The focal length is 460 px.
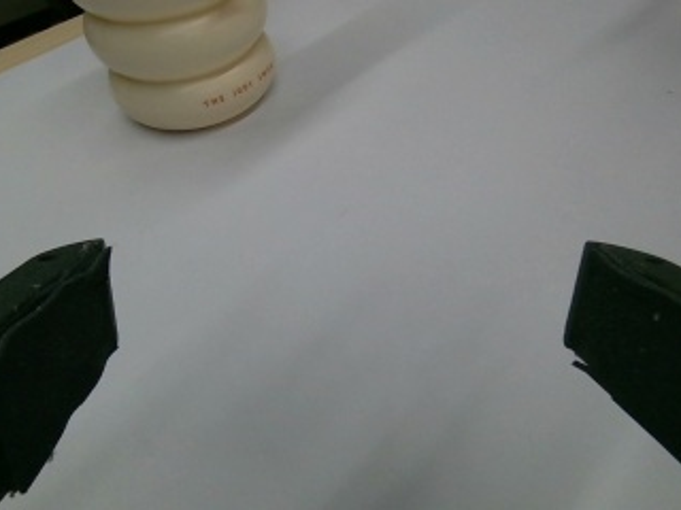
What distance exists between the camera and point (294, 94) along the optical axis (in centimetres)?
29.1

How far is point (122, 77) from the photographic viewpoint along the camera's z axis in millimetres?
248

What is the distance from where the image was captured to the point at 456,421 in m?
0.16

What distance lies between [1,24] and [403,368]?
1769mm

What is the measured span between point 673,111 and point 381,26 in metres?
0.19

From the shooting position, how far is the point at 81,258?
0.08 metres

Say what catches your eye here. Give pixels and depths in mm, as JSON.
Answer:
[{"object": "jar", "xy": [181, 56], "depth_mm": 228}]

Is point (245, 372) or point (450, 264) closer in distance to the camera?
point (245, 372)

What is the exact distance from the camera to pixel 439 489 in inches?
5.82

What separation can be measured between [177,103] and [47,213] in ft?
0.30

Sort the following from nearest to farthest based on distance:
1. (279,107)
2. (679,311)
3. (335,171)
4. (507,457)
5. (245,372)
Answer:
1. (679,311)
2. (507,457)
3. (245,372)
4. (335,171)
5. (279,107)

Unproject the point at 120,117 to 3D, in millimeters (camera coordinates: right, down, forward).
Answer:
(-140, -88, 284)

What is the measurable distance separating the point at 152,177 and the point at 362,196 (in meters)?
0.12

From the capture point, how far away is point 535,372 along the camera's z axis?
0.17 meters

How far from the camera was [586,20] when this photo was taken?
33.4 centimetres

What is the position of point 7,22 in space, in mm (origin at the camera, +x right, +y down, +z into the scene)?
(-1038, -728, 1361)

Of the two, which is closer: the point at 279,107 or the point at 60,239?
the point at 60,239

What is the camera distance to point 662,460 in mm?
153
